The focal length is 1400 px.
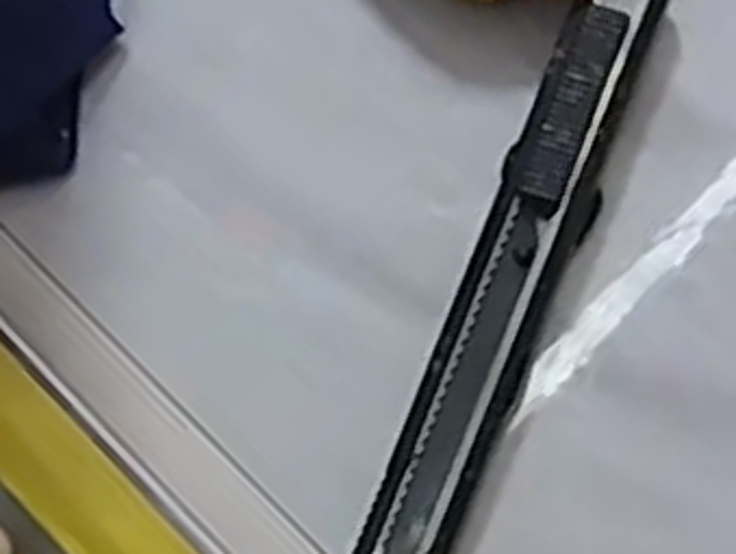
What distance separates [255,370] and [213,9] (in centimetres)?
6.7

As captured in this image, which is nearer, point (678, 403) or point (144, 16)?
point (678, 403)

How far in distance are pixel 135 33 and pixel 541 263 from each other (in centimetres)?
8.7

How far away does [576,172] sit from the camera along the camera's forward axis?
23.4 centimetres

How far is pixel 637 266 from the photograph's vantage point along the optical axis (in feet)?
0.779

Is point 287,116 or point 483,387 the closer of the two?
point 483,387

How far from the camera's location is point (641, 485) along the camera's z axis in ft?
0.749

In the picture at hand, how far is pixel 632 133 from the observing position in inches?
9.60

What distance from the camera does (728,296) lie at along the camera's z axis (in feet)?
0.766

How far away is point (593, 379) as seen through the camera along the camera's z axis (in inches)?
9.20

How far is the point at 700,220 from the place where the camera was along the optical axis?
238mm

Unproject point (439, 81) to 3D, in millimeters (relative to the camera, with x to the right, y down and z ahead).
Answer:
(13, -35, 251)

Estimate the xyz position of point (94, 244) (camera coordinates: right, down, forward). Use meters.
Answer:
(-0.048, -0.006, 0.253)

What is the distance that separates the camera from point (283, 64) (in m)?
0.256

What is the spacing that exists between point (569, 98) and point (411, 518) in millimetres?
75

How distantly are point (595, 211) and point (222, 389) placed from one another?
0.071 m

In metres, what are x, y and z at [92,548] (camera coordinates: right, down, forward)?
(-0.043, 0.042, 0.222)

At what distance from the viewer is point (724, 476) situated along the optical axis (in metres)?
0.226

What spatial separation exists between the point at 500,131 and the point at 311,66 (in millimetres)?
37

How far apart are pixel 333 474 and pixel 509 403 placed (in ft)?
0.107

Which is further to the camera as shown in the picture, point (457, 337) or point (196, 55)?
point (196, 55)
